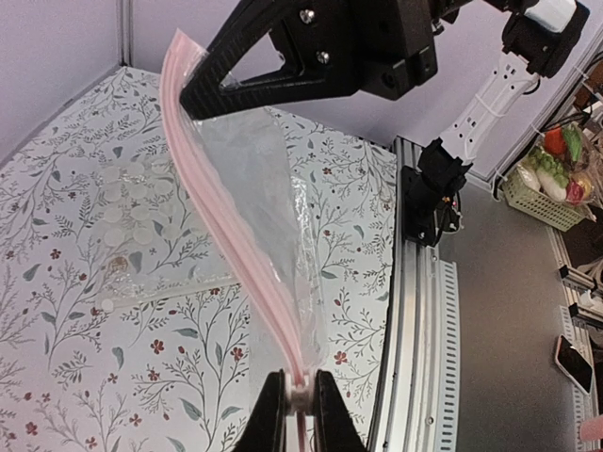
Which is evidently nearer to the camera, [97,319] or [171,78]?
[171,78]

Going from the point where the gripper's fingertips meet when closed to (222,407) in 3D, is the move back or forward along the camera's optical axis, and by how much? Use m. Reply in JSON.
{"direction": "forward", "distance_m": 0.221}

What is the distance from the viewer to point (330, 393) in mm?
78

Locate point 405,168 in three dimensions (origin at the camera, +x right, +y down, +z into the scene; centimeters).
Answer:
(23.1, -11.5, 65.7)

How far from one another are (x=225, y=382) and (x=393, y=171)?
20.28 inches

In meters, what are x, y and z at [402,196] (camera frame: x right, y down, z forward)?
(0.205, -0.050, 0.606)

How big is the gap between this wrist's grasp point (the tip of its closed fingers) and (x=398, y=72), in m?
0.126

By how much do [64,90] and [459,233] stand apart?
0.891 meters

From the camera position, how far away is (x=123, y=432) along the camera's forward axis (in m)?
0.264

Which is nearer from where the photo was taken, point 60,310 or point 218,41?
point 218,41

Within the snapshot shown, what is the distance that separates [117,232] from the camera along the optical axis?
405 mm

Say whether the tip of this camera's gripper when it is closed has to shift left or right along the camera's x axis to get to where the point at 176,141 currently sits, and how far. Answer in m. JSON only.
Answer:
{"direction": "left", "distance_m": 0.048}

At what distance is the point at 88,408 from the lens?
0.871 feet

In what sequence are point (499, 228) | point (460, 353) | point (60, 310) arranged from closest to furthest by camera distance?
1. point (60, 310)
2. point (460, 353)
3. point (499, 228)

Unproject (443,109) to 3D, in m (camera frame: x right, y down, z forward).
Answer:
(0.340, -0.263, 0.670)

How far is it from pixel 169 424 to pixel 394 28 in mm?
392

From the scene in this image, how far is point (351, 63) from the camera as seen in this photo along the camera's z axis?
13.4cm

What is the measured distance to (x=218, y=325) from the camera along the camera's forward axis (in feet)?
1.224

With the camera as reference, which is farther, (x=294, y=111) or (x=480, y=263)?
(x=294, y=111)

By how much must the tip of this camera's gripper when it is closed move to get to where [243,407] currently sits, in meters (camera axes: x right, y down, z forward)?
(-0.062, 0.159, 0.227)

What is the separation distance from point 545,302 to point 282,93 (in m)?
0.722

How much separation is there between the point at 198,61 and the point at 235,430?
1.156 feet

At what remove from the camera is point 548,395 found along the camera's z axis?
0.405 m

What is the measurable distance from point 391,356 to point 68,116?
72.9cm

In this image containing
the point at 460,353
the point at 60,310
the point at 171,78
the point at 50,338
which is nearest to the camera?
the point at 171,78

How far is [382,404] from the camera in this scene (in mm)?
356

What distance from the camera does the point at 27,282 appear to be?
0.322 meters
